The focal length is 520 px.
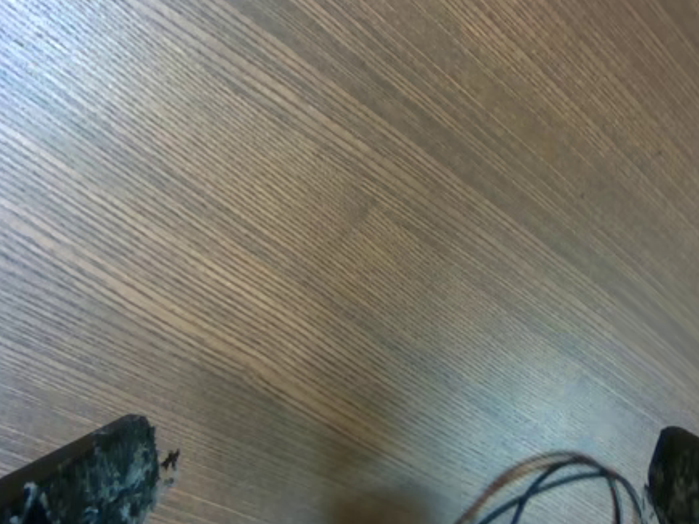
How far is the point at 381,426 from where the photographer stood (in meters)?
0.263

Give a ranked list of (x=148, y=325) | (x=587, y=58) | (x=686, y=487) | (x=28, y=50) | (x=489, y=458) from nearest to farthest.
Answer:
(x=686, y=487)
(x=28, y=50)
(x=148, y=325)
(x=587, y=58)
(x=489, y=458)

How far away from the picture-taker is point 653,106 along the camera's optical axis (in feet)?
0.879

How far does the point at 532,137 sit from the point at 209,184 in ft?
0.509

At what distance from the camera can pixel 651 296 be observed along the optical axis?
0.292 metres

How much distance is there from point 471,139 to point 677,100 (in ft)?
0.430

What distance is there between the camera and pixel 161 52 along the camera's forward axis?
0.683 ft

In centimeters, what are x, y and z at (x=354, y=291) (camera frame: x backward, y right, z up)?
(-24.6, 0.3, -1.4)

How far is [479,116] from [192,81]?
0.127 metres

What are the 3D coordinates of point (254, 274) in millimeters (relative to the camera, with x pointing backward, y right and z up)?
(-233, -40, -5)

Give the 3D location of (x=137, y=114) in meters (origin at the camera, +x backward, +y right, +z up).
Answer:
(-0.211, -0.081, 0.057)

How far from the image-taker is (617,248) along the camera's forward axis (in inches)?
11.01

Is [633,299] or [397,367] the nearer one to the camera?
[397,367]

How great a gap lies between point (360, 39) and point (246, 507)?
0.220m

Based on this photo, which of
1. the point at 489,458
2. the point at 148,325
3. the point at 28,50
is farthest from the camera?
the point at 489,458

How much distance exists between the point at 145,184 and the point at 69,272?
4.5cm

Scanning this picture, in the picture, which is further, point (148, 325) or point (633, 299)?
point (633, 299)

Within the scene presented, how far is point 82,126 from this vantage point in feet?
0.680

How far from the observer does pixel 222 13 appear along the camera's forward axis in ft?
0.691

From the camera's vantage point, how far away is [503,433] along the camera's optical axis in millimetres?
283

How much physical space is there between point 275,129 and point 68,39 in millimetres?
78

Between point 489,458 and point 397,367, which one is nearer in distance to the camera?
point 397,367

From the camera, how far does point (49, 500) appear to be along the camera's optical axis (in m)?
0.073
